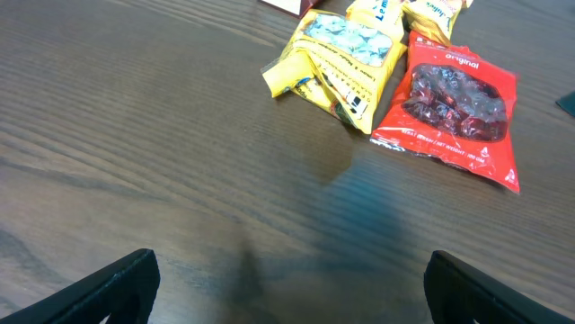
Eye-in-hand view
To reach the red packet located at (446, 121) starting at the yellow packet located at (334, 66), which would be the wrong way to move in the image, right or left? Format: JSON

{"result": "left"}

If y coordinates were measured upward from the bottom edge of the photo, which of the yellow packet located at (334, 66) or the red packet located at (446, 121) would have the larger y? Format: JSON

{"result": "the yellow packet"}

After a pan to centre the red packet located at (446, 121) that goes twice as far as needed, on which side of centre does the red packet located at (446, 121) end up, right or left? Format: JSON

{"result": "left"}

